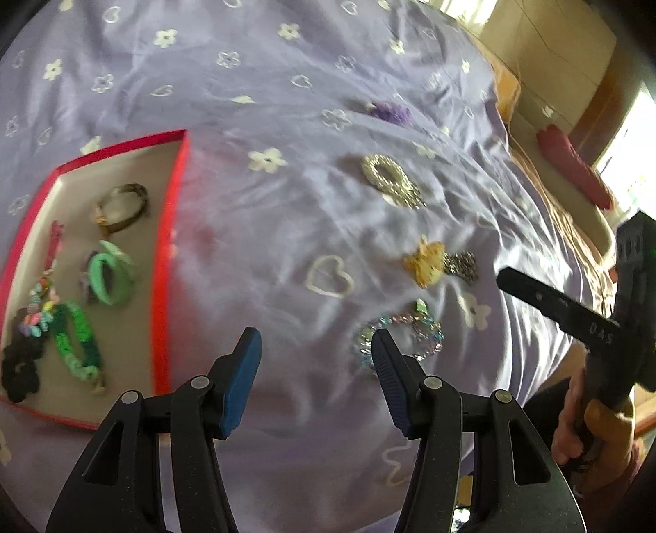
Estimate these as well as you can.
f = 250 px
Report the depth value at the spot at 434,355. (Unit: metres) Depth: 0.169 m.
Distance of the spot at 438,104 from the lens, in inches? 19.2 in from the camera.
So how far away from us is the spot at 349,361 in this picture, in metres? I'd say 0.156 m.
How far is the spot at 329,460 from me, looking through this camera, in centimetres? Its depth is about 10.8 cm.
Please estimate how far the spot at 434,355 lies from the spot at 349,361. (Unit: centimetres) roughly 6.9 cm
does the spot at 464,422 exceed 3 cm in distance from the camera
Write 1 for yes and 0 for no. 1
